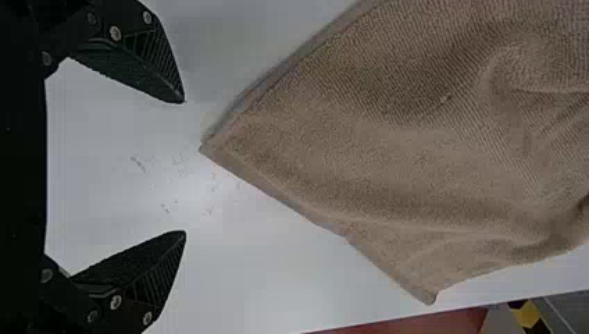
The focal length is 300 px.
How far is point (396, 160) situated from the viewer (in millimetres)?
237

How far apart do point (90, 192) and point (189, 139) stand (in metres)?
0.102

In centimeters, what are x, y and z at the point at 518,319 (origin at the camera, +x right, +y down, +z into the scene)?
(128.8, 90.0, 175.2)

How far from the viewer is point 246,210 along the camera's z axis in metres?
0.268

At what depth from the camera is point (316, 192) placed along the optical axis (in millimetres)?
249

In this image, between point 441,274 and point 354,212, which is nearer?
point 354,212

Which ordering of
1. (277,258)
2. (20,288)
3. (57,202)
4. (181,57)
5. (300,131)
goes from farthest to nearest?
(277,258), (57,202), (300,131), (181,57), (20,288)

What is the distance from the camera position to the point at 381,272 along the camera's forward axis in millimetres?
336

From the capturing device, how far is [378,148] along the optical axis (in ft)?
0.751

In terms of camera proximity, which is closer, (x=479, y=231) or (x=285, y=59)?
(x=285, y=59)

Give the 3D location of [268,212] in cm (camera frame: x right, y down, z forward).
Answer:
(-2.7, 4.2, 27.0)

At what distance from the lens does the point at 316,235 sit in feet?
0.961

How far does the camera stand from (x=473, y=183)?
0.255 meters

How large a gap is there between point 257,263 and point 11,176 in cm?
25.0

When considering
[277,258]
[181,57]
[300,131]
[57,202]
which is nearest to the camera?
[181,57]

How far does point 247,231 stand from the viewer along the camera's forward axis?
0.284 m

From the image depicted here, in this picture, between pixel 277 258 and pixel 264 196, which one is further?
pixel 277 258

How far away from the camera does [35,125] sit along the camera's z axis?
0.093m

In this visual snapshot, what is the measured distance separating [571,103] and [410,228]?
0.496 ft

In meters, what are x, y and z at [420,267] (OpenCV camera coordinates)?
(0.134, 0.113, 0.332)

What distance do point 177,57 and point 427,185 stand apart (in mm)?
212

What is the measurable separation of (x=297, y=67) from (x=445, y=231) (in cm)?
20.3
